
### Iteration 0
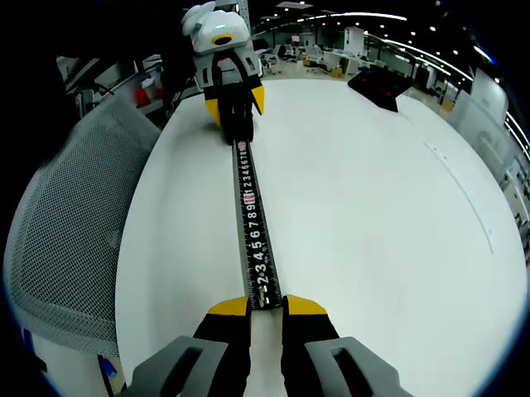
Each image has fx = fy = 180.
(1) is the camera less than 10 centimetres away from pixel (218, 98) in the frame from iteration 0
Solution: No.
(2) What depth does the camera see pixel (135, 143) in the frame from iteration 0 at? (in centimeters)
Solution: About 27.3 centimetres from the camera.

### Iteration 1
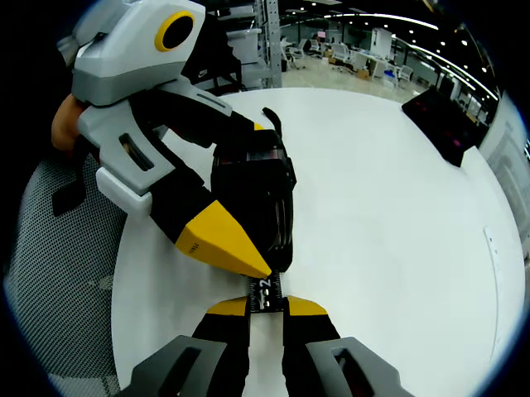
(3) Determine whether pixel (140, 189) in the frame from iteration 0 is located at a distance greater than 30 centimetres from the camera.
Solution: No.
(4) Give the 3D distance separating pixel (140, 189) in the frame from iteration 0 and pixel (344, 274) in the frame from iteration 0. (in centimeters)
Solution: Roughly 28.2 centimetres.
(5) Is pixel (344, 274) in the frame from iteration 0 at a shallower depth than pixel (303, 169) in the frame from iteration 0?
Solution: Yes.
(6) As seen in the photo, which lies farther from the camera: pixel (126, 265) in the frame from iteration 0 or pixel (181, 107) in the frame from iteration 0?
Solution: My answer is pixel (181, 107) in the frame from iteration 0.
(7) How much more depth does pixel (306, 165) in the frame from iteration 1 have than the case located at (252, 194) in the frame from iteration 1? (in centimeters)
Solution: Around 12.4 centimetres, I think.
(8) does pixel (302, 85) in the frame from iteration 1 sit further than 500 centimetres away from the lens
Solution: No.
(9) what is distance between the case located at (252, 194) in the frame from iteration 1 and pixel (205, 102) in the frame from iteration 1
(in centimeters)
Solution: Around 10.8 centimetres.
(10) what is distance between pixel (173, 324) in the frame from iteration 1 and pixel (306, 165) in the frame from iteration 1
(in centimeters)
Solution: roughly 22.8 centimetres
